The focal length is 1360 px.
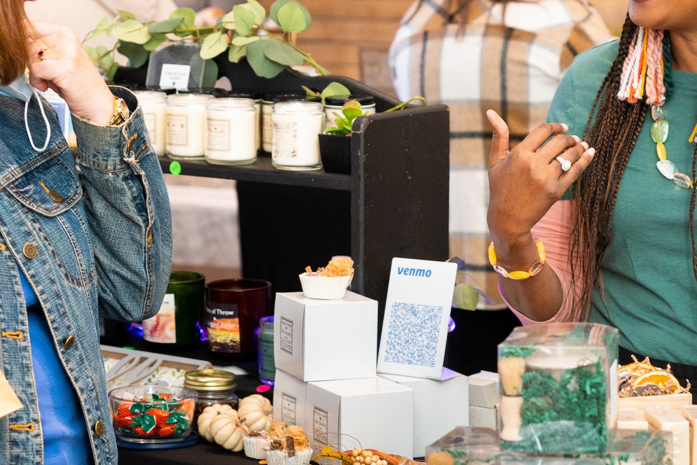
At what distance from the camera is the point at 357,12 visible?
8.11 metres

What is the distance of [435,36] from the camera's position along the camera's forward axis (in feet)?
11.0

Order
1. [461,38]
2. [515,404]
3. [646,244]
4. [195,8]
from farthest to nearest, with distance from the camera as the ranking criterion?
[195,8] > [461,38] > [646,244] > [515,404]

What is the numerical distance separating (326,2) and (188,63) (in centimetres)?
582

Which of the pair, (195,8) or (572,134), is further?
(195,8)

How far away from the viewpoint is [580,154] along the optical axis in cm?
164

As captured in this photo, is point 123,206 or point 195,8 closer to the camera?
point 123,206

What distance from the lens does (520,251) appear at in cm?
171

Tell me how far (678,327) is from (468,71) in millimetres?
1618

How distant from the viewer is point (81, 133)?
1.64 meters

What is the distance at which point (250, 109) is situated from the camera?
7.71ft

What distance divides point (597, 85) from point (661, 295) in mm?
315

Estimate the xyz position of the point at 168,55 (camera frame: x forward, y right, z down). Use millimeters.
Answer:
(2523, -335, -329)

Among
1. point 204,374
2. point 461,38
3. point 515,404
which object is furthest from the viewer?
point 461,38

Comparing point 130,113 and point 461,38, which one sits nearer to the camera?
point 130,113

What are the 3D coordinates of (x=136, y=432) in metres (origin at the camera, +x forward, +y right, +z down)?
(2.17, -0.34, 0.32)

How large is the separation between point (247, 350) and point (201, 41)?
0.58 m

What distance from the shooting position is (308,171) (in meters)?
2.26

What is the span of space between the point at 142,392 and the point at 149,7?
5.15 ft

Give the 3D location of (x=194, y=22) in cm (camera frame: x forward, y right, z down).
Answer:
(263, -30, -41)

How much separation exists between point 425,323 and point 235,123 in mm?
514

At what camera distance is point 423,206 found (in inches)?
89.3

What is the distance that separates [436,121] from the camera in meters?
2.27
